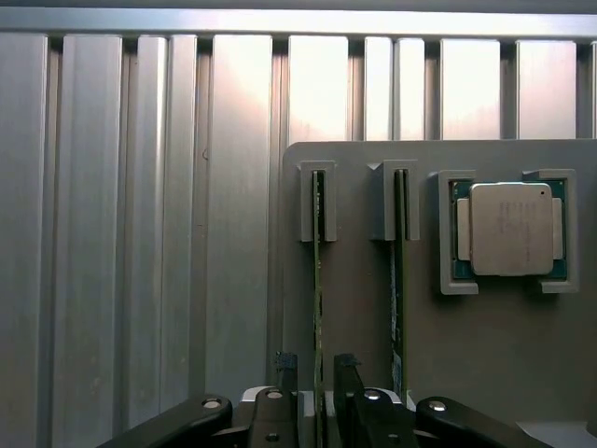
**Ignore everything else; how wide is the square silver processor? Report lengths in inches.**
Looks like 1.5 inches.

